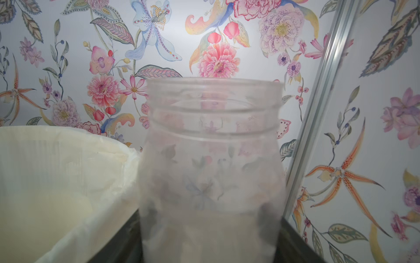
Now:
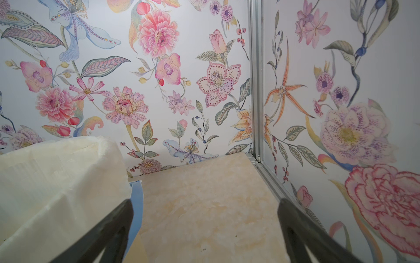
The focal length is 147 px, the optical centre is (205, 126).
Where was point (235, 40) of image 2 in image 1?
[293, 96]
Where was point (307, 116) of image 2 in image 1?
[374, 226]
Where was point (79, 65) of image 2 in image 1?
[138, 65]
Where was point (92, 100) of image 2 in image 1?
[134, 98]
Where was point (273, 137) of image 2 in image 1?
[307, 221]
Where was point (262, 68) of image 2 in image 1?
[315, 135]
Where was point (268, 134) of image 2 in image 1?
[300, 211]
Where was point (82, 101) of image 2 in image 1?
[125, 96]
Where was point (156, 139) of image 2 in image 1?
[175, 162]
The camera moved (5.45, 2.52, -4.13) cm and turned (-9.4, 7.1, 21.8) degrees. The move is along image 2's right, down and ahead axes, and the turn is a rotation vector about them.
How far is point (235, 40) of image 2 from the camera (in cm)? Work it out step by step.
Match in image 1: (293, 96)
Lens distortion: small, but non-square pixels can throw off triangulation
Estimated depth ~ 51.2 cm
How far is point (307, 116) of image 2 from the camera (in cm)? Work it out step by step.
Match in image 1: (374, 226)
Lens distortion: small, but non-square pixels can throw off triangulation
Estimated depth ~ 36.8 cm
